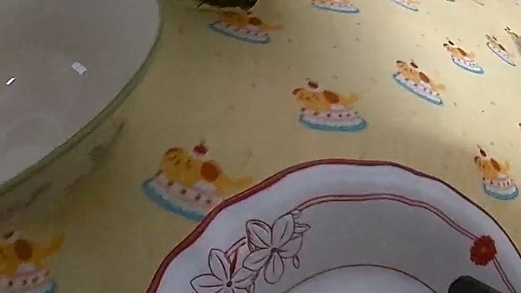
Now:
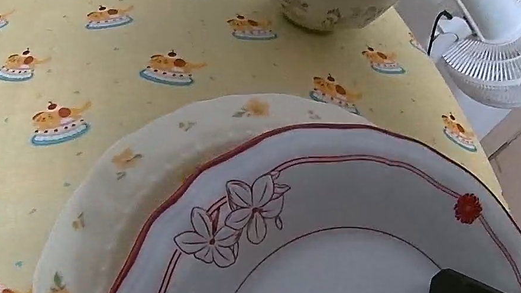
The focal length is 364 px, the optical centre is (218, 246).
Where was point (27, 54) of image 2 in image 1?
[418, 68]
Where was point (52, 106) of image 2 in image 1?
[483, 152]
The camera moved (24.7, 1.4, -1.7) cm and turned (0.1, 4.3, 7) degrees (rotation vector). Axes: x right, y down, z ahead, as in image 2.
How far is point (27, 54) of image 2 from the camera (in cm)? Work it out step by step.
In image 1: (418, 68)
Lens distortion: too large to triangulate
Depth by eye: about 22.0 cm
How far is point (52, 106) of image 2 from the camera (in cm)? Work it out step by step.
In image 1: (483, 152)
Lens distortion: too large to triangulate
Depth by eye: about 20.3 cm
